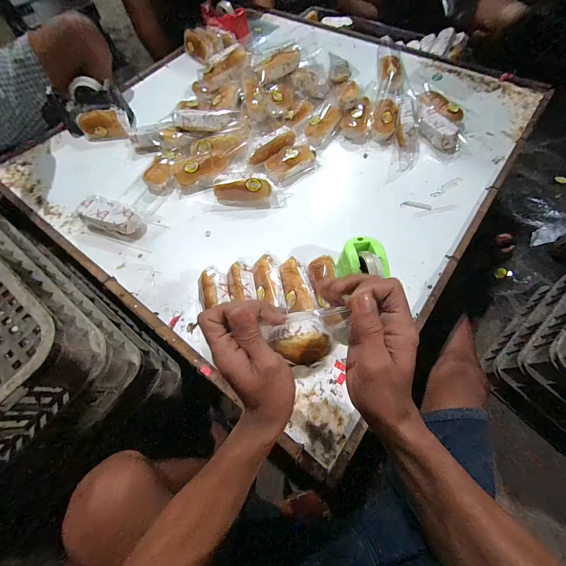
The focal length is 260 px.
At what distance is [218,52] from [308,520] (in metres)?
1.32

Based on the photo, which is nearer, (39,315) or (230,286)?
(39,315)

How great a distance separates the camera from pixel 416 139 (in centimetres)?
69.6

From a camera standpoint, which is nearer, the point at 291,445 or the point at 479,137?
the point at 291,445

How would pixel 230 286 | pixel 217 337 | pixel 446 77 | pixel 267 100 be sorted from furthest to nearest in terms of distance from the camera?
pixel 446 77, pixel 267 100, pixel 230 286, pixel 217 337

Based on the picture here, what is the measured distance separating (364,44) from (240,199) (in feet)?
2.66

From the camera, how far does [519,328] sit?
708mm

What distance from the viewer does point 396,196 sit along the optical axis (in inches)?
25.31

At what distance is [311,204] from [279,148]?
17.8 cm

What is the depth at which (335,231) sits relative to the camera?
617 millimetres

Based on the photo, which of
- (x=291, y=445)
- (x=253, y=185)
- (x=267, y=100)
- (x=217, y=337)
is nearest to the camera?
(x=217, y=337)

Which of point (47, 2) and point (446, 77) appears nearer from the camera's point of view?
point (446, 77)

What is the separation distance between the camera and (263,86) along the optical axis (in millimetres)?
746

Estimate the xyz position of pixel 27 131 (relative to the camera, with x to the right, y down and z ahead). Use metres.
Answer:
(-0.815, -0.485, 0.832)

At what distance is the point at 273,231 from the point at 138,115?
2.405 feet

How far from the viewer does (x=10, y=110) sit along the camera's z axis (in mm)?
796

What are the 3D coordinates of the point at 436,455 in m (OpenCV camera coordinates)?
(0.130, 0.146, 0.220)

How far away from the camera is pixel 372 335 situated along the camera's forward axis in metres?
0.20

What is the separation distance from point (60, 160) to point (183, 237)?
0.50 metres

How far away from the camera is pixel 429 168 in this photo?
678mm

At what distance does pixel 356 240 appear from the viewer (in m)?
0.48

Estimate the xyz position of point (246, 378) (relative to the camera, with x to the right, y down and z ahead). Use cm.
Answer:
(-3.0, 7.8, 21.4)

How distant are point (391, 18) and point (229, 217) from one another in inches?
54.26
